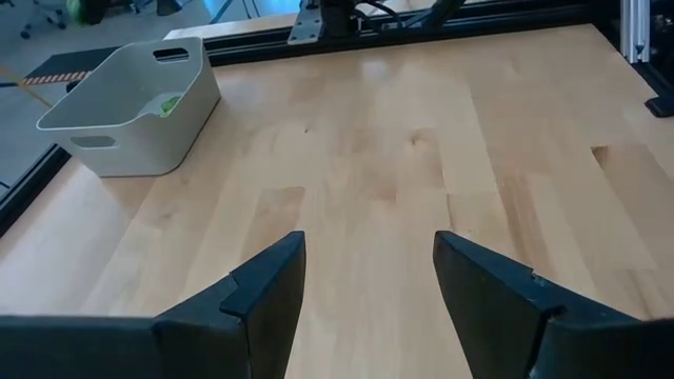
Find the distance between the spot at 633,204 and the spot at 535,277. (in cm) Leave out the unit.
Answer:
29.2
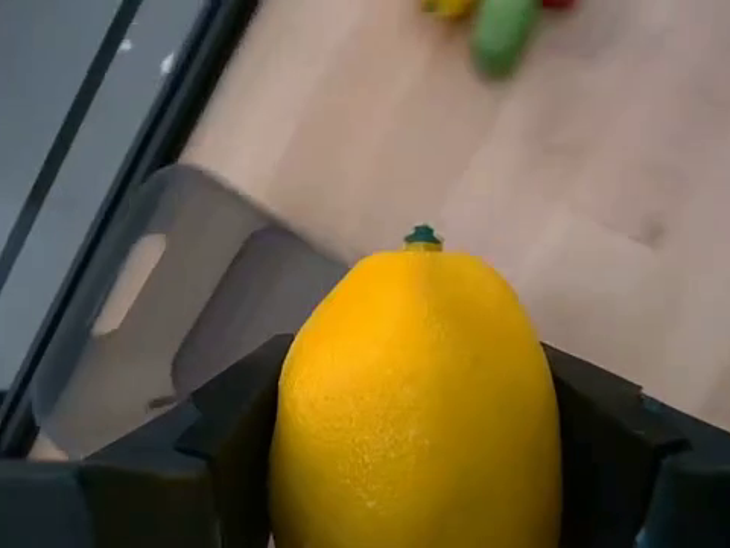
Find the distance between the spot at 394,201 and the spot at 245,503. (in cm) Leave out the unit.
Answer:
20.4
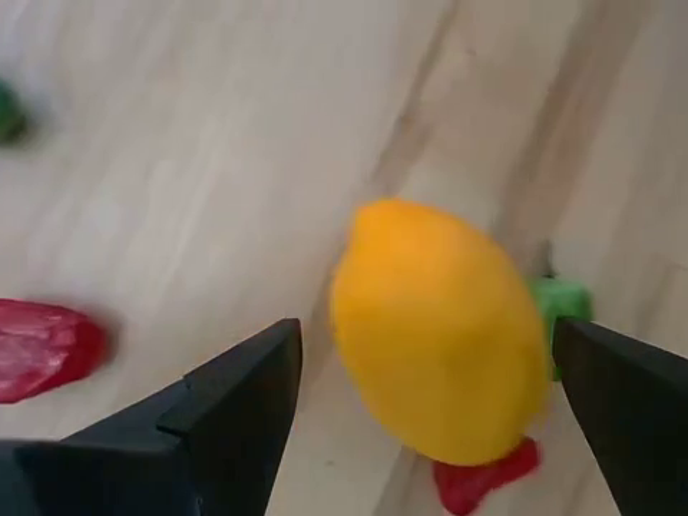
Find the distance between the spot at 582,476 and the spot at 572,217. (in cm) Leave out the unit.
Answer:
9.9
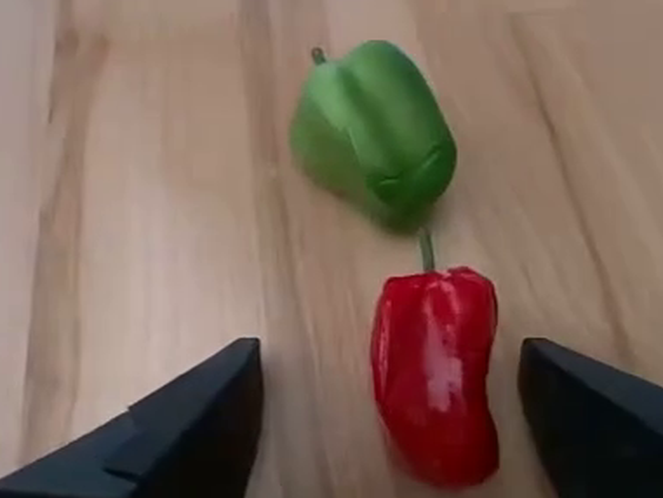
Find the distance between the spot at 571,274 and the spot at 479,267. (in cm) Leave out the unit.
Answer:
2.0
